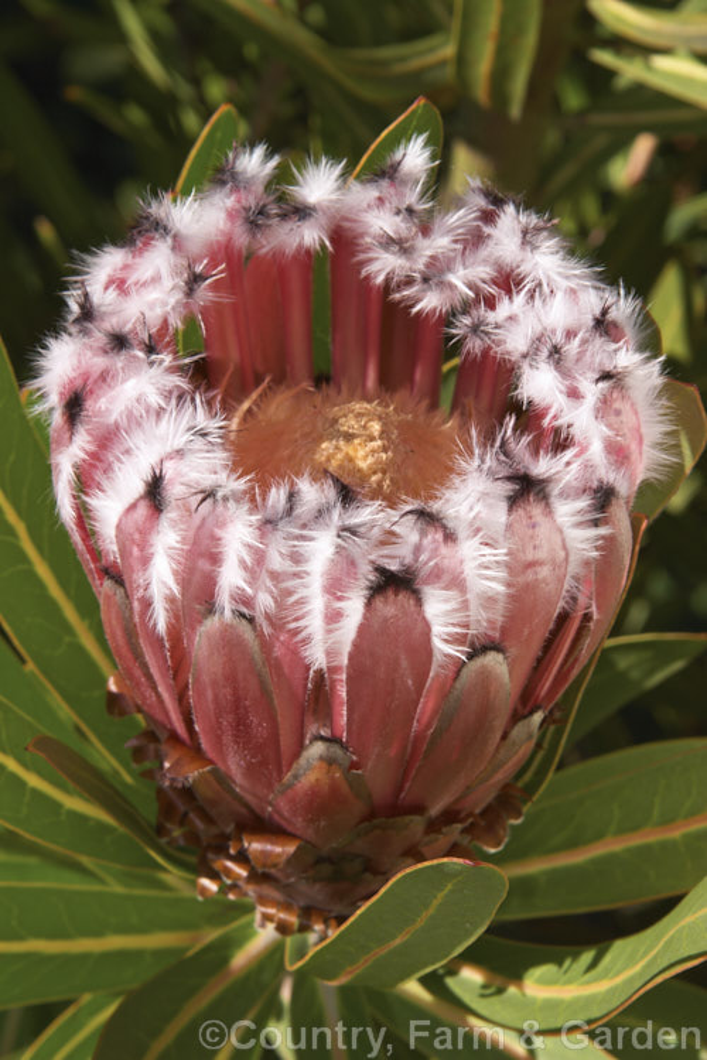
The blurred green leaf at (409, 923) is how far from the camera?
7.7 inches

